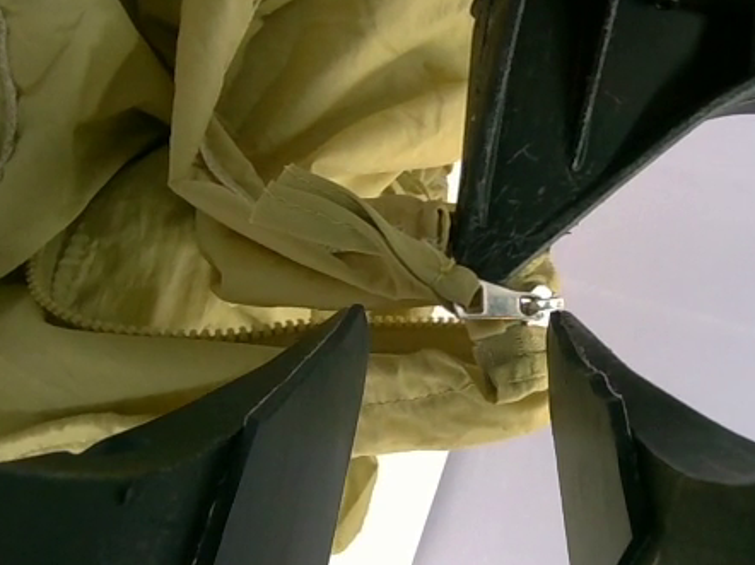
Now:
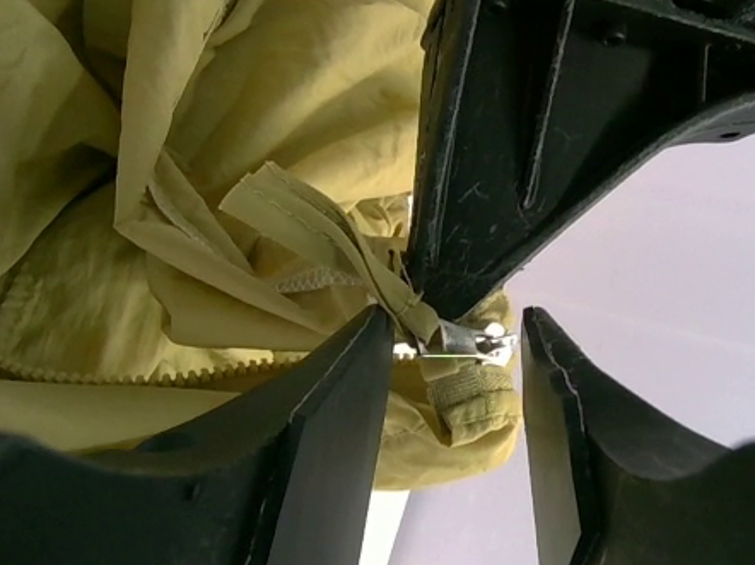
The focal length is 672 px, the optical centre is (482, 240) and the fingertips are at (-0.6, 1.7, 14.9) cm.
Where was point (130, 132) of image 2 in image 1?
[183, 95]
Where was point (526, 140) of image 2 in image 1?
[576, 103]
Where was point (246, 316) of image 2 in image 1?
[296, 274]
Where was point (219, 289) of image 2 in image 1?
[269, 248]
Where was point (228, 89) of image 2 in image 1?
[275, 58]
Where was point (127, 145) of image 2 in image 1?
[180, 108]
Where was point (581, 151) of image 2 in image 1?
[631, 115]
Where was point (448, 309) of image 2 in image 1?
[493, 270]
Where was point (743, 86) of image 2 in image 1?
out of view
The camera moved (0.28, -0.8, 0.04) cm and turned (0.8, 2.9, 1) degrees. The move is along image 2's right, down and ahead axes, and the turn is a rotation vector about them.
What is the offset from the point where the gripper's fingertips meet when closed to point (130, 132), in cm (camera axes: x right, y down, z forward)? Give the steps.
In image 1: (183, 95)
Lens distortion: small
With the camera's turn undone = (183, 95) rotated by (-0.8, -2.9, -1) degrees = (140, 107)
Parallax in y = 107 - 132 = -25 px
Pixels from centre = 107 - 240 = -133 px
Depth = (focal length · move down - pixels from centre · move ahead) / parallax = (672 · (-0.8) - (-133) · 0.04) / (-25) = (-537.6 - (-5.32)) / (-25) = -532.28 / (-25) = 21.3 cm
Right of the camera ≈ -11.3 cm
Down from the camera ≈ -3.5 cm
From the fingertips = (right, down, depth) - fingertips = (-11.3, -3.5, 21.3) - (-0.6, 1.7, 14.9) = (-10.7, -5.2, 6.4) cm
If I closed now, would that point be between the fingertips? no
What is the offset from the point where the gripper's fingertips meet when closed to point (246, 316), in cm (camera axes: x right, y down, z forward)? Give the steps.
In image 1: (296, 274)
Lens distortion: small
With the camera's turn undone = (296, 274) rotated by (-0.8, -2.9, -1) degrees = (259, 288)
Parallax in y = 288 - 316 = -28 px
Pixels from centre = 288 - 240 = 48 px
Depth = (focal length · move down - pixels from centre · move ahead) / parallax = (672 · (-0.8) - 48 · 0.04) / (-28) = (-537.6 - 1.92) / (-28) = -539.52 / (-28) = 19.3 cm
Right of the camera = (x - centre x) · depth / focal length = (246 - 482) · 19.3 / 672 = -6.8 cm
Down from the camera = (y - centre y) · depth / focal length = (316 - 240) · 19.3 / 672 = 2.2 cm
From the fingertips = (right, down, depth) - fingertips = (-6.8, 2.2, 19.3) - (-0.6, 1.7, 14.9) = (-6.2, 0.5, 4.4) cm
If I closed now, would that point be between the fingertips? no
